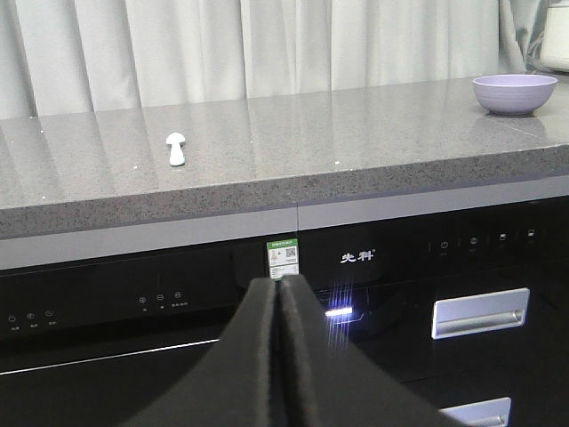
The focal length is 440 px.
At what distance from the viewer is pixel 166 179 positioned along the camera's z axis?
60.6cm

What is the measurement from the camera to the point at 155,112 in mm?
1068

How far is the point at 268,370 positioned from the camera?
77 mm

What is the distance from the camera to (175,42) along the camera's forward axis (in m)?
1.108

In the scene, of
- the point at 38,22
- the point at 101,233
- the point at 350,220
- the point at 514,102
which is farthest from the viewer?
the point at 38,22

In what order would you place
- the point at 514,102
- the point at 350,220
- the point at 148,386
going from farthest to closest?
the point at 514,102 → the point at 148,386 → the point at 350,220

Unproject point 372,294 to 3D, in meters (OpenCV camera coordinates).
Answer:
(0.153, 0.153, 0.688)

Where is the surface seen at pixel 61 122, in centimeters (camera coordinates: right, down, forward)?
(-48.6, -16.9, 102.3)

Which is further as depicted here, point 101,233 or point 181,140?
point 181,140

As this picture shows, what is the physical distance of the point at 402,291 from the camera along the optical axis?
27.29 inches

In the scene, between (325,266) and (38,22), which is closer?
(325,266)

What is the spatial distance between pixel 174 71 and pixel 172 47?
0.058 m

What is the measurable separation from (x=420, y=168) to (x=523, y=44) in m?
0.887

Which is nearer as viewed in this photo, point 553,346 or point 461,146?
point 461,146

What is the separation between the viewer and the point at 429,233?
66.0 centimetres

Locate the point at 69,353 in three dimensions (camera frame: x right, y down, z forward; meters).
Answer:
(-0.291, 0.224, 0.637)

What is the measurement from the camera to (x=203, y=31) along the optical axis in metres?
1.095

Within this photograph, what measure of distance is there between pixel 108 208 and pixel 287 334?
20.15 inches

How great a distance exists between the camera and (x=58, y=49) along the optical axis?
1.070m

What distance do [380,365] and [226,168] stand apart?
41.9 cm

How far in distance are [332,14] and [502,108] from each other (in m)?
0.525

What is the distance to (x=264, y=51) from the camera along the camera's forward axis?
1131mm

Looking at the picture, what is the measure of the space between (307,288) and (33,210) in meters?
0.538
